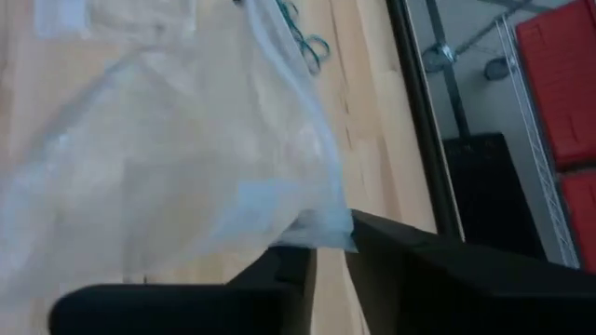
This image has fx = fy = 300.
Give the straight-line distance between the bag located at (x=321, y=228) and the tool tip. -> 0.7 in.
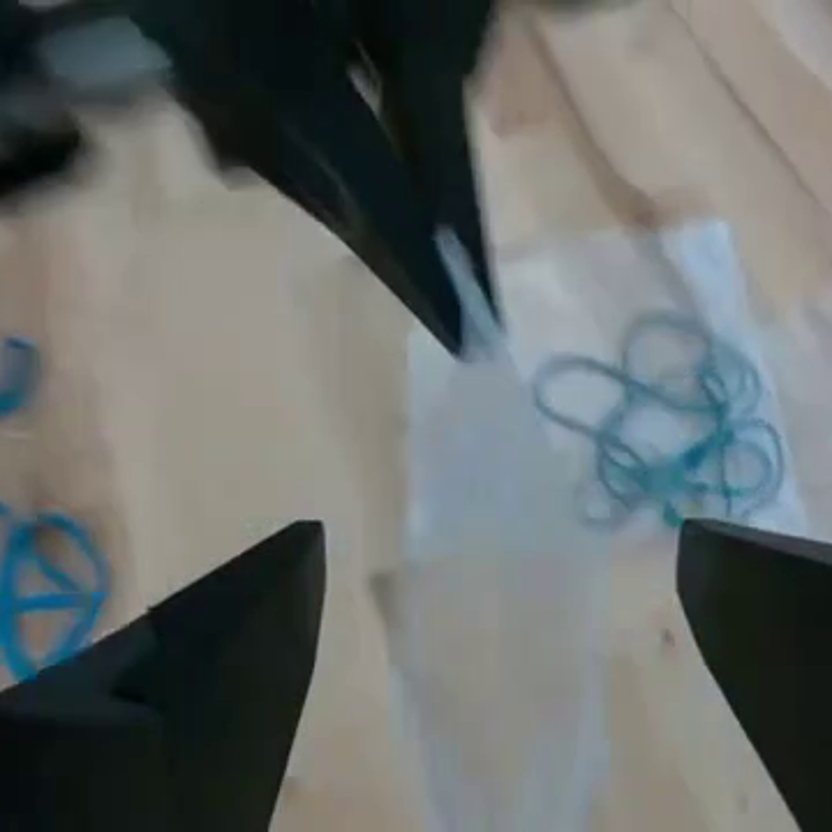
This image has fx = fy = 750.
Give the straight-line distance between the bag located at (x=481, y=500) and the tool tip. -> 8.0 in.
